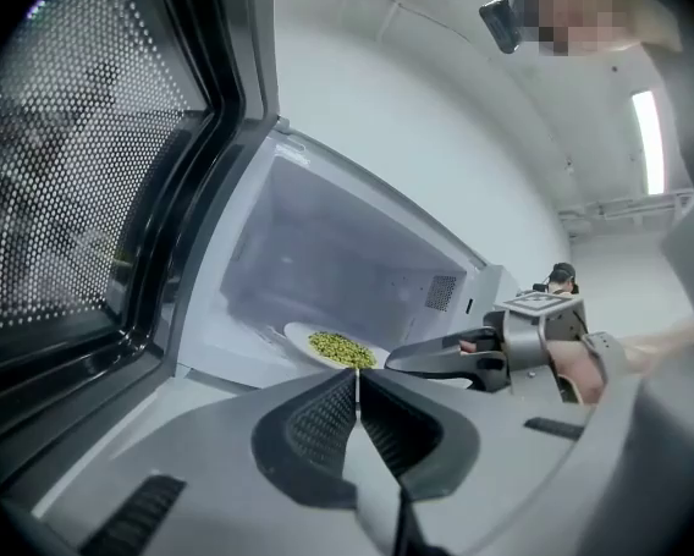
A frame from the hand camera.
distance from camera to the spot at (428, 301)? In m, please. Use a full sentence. The distance from the camera to the spot at (428, 301) is 0.291 metres.
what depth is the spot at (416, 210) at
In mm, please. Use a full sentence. Looking through the camera, the spot at (416, 210) is about 198 millimetres away.
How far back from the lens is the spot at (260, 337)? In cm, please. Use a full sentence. The distance from the camera to the spot at (260, 337) is 20.1 centimetres.
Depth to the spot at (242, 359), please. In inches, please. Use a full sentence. From where the picture was taken, the spot at (242, 359) is about 5.8 inches away.
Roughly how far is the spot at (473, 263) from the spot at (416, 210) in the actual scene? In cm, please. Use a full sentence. The spot at (416, 210) lies at a distance from the spot at (473, 263) of about 13.3 centimetres.
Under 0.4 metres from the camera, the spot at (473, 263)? yes
